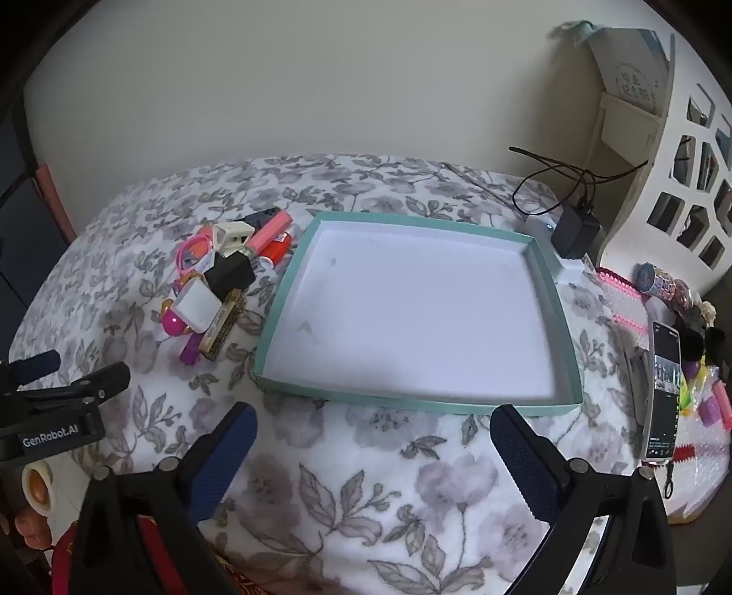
### Find the distance between the spot at [558, 146] and the spot at [542, 170].
(1) 3.0 inches
(2) 0.8 inches
(3) 1.6 inches
(1)

### Looking at this photo, what's the depth of the spot at [558, 146]?
(1) 36.5 inches
(2) 16.9 inches
(3) 78.7 inches
(4) 169.6 inches
(2)

### Is the spot at [576, 452] out past 3.8 inches from the camera?
(1) Yes
(2) No
(1)

### Which is further into the scene, the spot at [157, 314] or the spot at [144, 241]?
(1) the spot at [144, 241]
(2) the spot at [157, 314]
(1)

### Please estimate how far the spot at [482, 304] lies from the spot at [576, 452].
(1) 12.9 inches
(2) 7.4 inches
(2)

### Camera distance of the spot at [542, 170]?
(1) 19.0 inches
(2) 37.3 inches
(1)

### Depth estimate for the spot at [482, 304], please.
(1) 2.7 inches
(2) 5.6 inches
(3) 1.3 inches
(4) 11.5 inches
(4)

### How far does the camera sit from the spot at [494, 518]?
(1) 6.7 inches
(2) 3.4 inches
(1)

